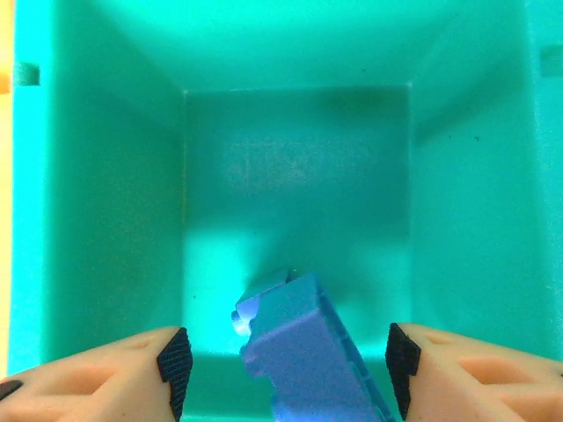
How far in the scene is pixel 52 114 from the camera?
8.1 centimetres

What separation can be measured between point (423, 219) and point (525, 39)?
0.229 ft

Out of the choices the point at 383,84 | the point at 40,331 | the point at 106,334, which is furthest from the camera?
the point at 383,84

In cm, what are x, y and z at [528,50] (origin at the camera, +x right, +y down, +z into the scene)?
(5.5, -3.6, 7.6)

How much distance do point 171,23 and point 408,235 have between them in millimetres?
117

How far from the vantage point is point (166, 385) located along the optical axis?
7.8 cm

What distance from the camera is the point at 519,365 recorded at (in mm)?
66

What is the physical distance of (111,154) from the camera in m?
0.10

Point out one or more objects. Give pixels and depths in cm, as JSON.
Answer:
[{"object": "green bin", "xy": [106, 221], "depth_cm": 10.1}]

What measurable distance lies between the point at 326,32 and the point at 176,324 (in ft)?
0.41

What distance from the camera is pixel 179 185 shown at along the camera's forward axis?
146 millimetres

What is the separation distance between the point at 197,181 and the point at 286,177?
1.53 inches

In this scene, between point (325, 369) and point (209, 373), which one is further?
point (209, 373)

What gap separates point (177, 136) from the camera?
0.472 feet

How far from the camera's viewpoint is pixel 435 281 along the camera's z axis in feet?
0.41

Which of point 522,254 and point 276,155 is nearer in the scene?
point 522,254

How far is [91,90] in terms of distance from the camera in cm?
9.4

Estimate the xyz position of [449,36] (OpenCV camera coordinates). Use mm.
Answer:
(53, -56, 109)
